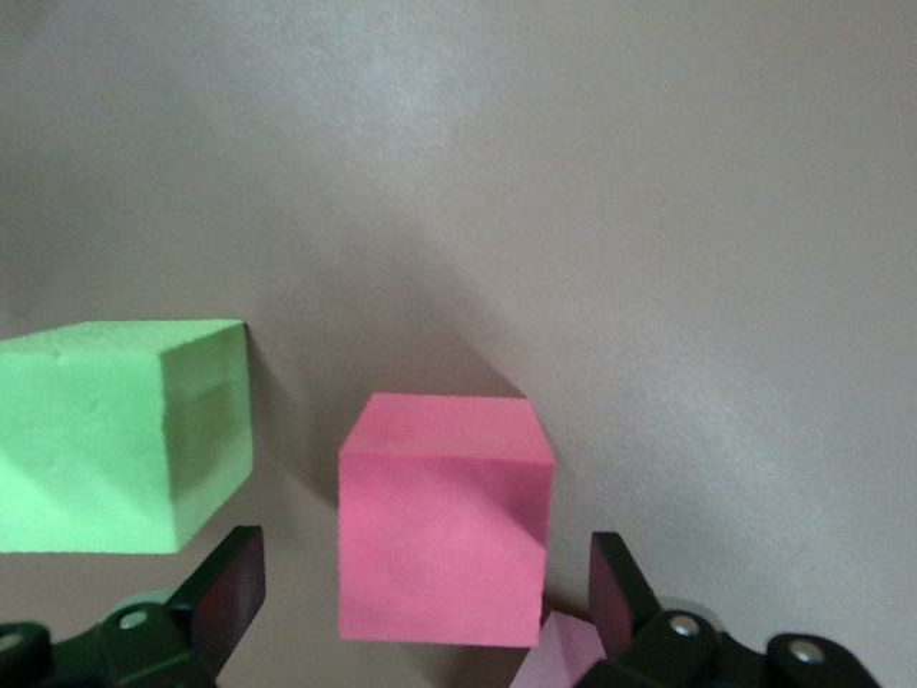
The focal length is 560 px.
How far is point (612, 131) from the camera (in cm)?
19.3
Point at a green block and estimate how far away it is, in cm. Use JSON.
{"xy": [122, 436], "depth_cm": 15.2}
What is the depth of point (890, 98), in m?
0.19
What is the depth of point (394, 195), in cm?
19.8
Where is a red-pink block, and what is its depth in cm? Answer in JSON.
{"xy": [443, 519], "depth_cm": 15.5}
